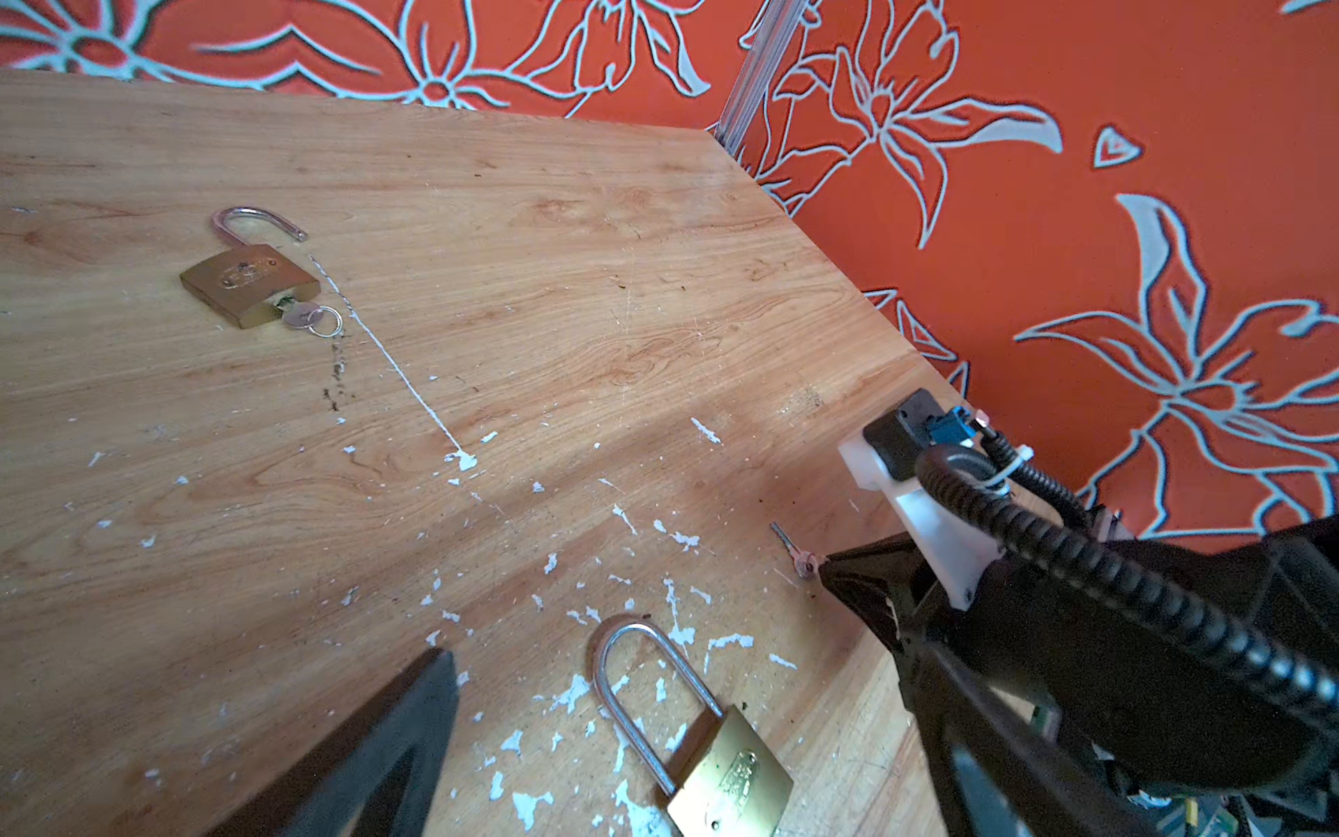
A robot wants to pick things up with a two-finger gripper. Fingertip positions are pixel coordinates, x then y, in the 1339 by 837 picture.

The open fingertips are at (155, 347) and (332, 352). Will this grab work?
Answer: No

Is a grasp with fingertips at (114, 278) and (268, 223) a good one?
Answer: No

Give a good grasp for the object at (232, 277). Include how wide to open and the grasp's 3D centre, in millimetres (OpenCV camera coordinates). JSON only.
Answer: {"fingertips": [[171, 286], [334, 296]], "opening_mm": 73, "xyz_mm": [-252, -61, 279]}

